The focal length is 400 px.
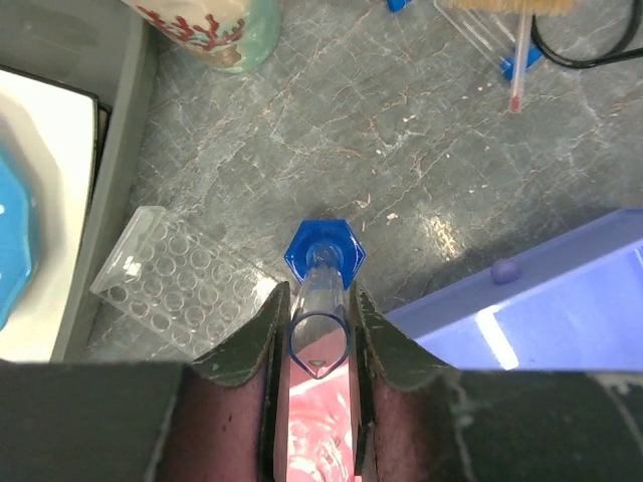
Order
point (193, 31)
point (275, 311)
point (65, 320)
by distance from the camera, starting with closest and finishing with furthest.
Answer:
point (275, 311), point (193, 31), point (65, 320)

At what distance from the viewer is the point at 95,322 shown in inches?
12.93

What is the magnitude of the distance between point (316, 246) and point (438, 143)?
126 millimetres

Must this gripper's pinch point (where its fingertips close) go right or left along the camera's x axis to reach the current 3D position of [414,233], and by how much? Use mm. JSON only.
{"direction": "right", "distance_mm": 70}

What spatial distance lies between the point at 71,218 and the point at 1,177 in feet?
0.16

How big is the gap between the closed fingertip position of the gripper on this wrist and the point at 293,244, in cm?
13.4

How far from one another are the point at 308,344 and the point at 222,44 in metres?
0.21

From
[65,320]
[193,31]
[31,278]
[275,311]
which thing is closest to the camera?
[275,311]

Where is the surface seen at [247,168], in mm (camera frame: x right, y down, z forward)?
(-63, -59, 310)

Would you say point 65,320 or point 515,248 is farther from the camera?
point 515,248

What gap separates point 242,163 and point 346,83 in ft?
0.33

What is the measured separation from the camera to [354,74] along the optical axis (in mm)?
300

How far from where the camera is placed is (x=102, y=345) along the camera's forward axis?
1.083ft

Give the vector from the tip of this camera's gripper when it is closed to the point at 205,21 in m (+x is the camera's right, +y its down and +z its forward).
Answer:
(-0.062, -0.134, 0.055)

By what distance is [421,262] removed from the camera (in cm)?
31.2

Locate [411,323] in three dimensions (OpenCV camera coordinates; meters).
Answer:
(0.058, 0.056, 0.271)

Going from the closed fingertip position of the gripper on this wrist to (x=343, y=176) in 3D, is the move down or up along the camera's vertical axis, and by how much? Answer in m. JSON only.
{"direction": "up", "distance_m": 0.070}

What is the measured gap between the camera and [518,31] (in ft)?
0.92

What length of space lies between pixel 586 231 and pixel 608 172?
0.165ft

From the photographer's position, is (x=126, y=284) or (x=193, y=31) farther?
(x=126, y=284)

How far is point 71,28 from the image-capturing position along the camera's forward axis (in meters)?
0.30

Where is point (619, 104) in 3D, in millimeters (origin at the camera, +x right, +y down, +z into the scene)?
(220, -104, 294)

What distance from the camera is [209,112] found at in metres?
0.31

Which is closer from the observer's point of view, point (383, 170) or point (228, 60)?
point (228, 60)

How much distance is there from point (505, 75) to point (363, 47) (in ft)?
0.36

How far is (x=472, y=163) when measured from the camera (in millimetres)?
303

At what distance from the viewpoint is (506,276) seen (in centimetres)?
26.5
